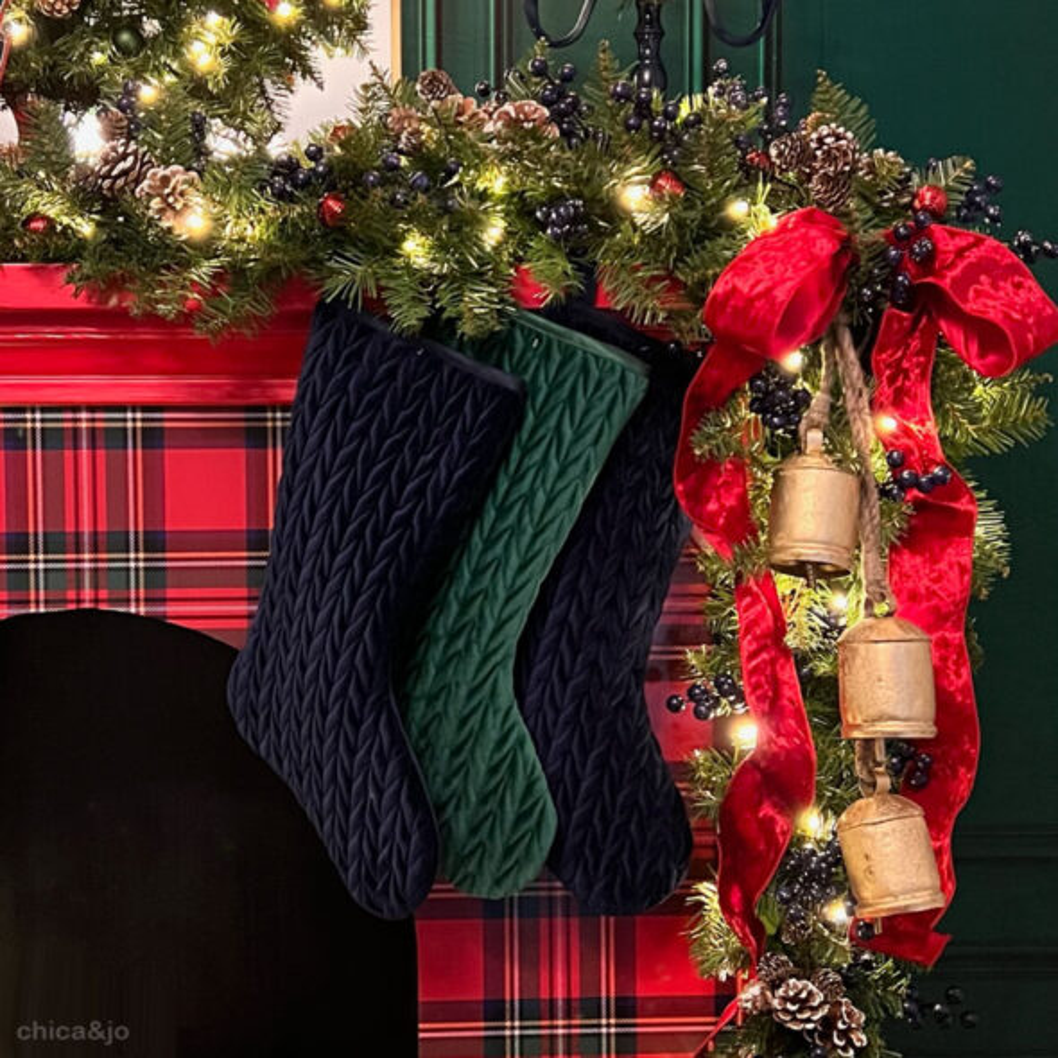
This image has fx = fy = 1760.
* **range to the pinecone at [522, 117]:** 148 centimeters.
* **the gold bell at [813, 515] distance from lens:** 135 centimeters.
* **viewer distance to the spot at [954, 719]:** 145 centimeters.
* **the green knit stocking at [501, 605] z distance from camera:** 148 centimeters.
* **d(the red velvet bow at [718, 506], the green knit stocking at [501, 605]):** 20 centimeters.
* **measured distance the twisted rope at [865, 465] to the pinecone at [522, 117]:** 41 centimeters.
* **sensor-to-red velvet bow at [718, 506] distance:** 146 centimeters.
